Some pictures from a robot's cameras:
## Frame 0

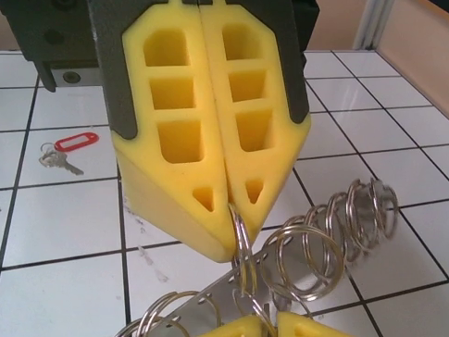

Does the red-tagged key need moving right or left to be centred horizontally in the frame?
right

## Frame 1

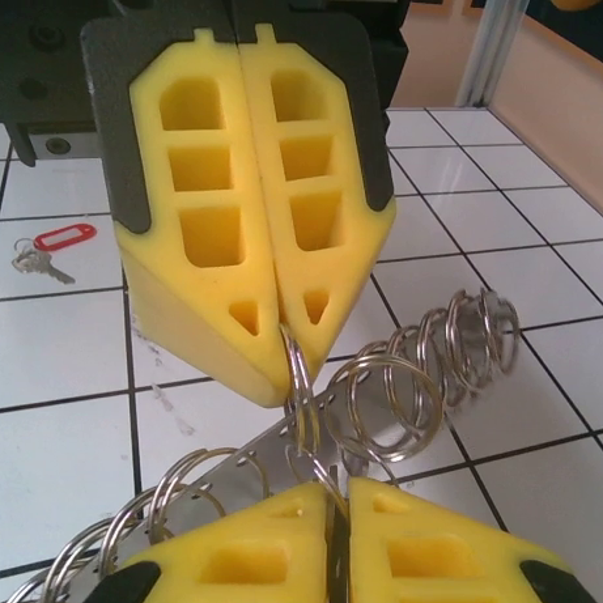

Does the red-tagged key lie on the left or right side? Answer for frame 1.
left

